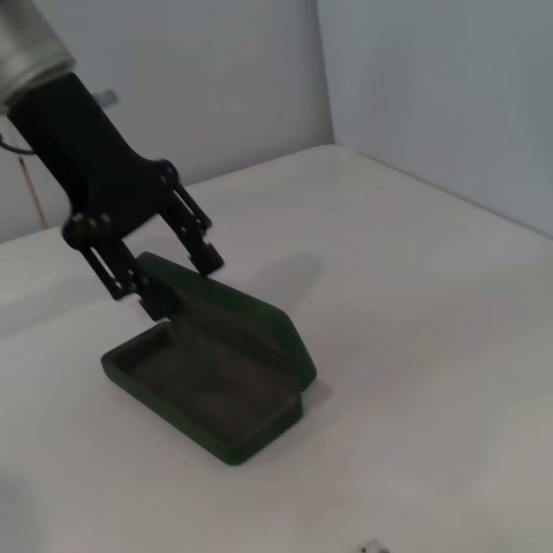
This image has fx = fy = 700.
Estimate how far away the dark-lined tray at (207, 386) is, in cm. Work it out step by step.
Real span ≈ 10.1 cm
Opposite edges: (177, 429), (240, 292)
Span in pixels = √((240 − 177)² + (429 − 292)²) = 151 px
Depth = focal length × real span / span in pixels = 700 × 10.1 / 151 = 46.8 cm
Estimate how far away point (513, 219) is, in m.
0.660
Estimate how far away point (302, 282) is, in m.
0.625
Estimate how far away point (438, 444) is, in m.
0.424
